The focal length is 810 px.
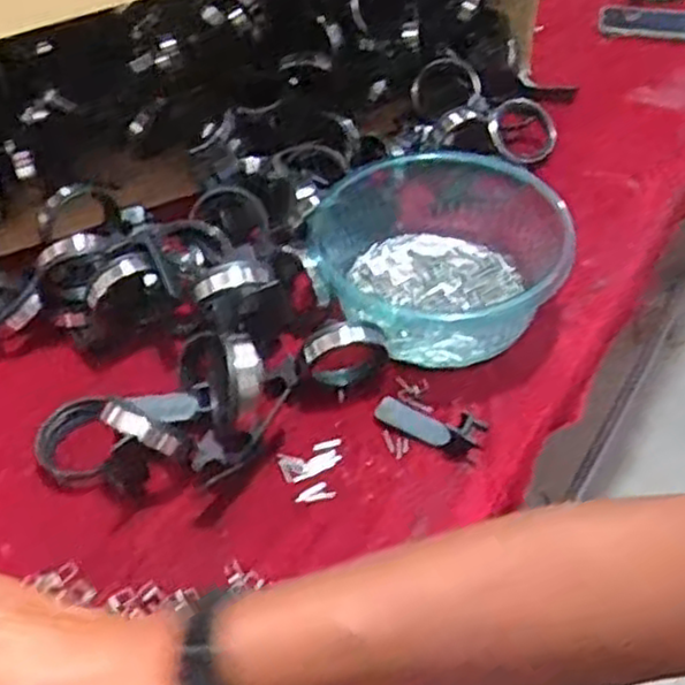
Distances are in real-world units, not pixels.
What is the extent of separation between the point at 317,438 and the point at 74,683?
1.095ft

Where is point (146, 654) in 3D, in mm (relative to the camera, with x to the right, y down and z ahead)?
(-78, 125, 333)

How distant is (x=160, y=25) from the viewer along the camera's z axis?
89.6cm

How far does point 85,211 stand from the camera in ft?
2.652

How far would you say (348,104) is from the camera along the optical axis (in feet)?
3.076

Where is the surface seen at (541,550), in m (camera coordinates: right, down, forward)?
(0.078, 0.081, 0.316)

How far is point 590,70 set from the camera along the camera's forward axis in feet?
4.418

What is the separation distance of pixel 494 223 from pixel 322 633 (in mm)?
557

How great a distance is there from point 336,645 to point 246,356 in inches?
10.82

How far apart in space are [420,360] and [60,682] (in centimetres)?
41.7

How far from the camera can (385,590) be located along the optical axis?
32.2 cm

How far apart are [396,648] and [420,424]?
1.083 ft

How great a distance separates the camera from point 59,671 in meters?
0.331

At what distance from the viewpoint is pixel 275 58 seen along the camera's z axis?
927mm

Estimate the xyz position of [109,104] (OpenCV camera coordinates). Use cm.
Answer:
(-25.1, -25.8, 88.1)

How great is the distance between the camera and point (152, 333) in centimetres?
74.3

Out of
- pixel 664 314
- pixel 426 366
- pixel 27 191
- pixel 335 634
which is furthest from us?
pixel 664 314

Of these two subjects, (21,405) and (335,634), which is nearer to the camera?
(335,634)

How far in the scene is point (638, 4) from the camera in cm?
129.9

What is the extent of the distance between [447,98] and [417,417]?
1.478ft

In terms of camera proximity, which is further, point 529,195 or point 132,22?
point 132,22

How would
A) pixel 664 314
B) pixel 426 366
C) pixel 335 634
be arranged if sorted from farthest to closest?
pixel 664 314 → pixel 426 366 → pixel 335 634

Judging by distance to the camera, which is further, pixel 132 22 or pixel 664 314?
pixel 664 314
